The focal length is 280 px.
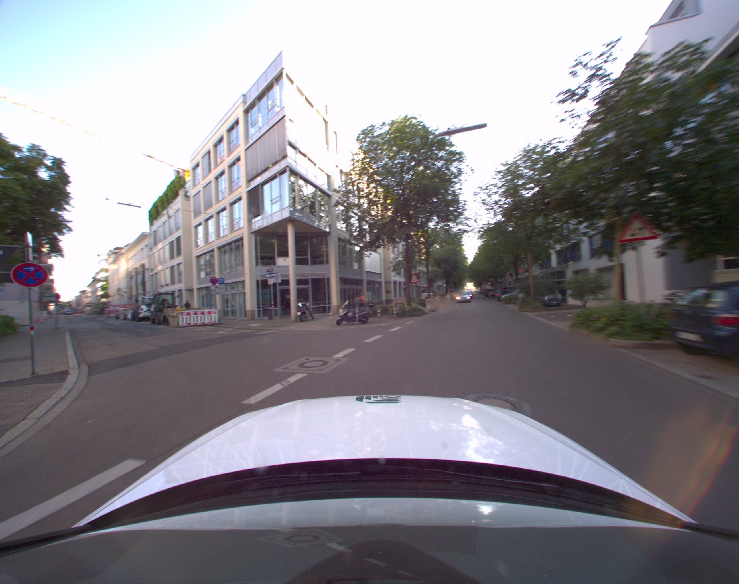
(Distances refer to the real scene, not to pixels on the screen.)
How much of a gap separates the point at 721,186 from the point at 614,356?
157 inches

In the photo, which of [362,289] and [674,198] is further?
[362,289]

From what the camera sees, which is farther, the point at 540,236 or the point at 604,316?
the point at 540,236

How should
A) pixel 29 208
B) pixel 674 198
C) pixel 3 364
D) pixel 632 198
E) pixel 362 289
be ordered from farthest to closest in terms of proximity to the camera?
pixel 362 289, pixel 29 208, pixel 3 364, pixel 674 198, pixel 632 198

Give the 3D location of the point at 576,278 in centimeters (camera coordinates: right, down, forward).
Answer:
(2029, -120, 2779)

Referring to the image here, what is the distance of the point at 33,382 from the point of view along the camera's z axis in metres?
6.06

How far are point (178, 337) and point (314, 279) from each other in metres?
10.6

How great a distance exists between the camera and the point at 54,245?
1809cm

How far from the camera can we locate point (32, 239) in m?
19.7

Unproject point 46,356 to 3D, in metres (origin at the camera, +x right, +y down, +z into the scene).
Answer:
(-10.93, 2.19, 9.22)

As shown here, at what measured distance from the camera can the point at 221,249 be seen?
2537 cm

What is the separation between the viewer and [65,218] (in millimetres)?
20766

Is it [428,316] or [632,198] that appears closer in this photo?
[632,198]

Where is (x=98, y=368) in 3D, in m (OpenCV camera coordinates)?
(-7.24, 2.03, 7.26)

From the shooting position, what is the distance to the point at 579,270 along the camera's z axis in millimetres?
26543

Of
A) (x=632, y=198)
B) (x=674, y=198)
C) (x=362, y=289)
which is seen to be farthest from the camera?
(x=362, y=289)

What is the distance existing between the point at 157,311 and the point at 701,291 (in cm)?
2950

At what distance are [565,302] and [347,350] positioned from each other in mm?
17221

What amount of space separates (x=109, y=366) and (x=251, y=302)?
13509 mm

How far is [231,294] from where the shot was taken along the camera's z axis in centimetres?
2398

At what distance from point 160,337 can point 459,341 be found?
1373cm

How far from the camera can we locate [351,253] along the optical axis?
28.6 meters

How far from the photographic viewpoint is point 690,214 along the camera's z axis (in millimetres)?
7623
